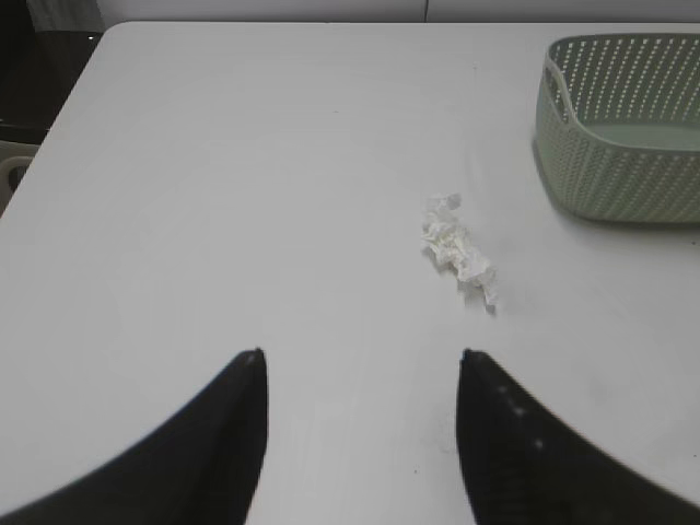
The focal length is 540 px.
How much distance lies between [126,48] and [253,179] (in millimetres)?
270

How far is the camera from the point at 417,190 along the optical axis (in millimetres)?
447

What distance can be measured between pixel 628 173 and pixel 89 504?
0.371 m

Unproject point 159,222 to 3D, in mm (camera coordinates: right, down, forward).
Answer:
(-153, -18, 433)

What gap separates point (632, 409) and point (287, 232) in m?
0.263

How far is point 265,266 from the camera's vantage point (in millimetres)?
402

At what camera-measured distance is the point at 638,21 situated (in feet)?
2.059

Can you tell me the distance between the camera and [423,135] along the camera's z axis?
0.492 meters

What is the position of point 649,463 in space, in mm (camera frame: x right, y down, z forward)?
(170, 124, 308)

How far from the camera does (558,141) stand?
39.0 cm

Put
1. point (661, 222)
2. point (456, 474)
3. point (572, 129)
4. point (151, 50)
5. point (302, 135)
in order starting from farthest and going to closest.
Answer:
point (151, 50) > point (302, 135) > point (661, 222) > point (572, 129) > point (456, 474)

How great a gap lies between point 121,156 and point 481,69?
1.187 feet

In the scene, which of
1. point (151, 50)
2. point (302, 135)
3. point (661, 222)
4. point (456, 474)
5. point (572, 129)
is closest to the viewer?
point (456, 474)

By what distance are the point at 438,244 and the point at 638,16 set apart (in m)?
0.440

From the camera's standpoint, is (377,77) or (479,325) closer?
(479,325)

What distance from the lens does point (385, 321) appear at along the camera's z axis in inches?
14.53

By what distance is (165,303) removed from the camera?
1.258ft

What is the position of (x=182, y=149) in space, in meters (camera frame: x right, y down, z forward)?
(-0.152, -0.086, 0.487)

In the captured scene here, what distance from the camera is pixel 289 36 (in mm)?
608

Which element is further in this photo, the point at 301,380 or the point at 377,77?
the point at 377,77

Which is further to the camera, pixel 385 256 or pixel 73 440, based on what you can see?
pixel 385 256

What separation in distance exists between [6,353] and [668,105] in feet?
1.820

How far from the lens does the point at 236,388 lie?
96 millimetres
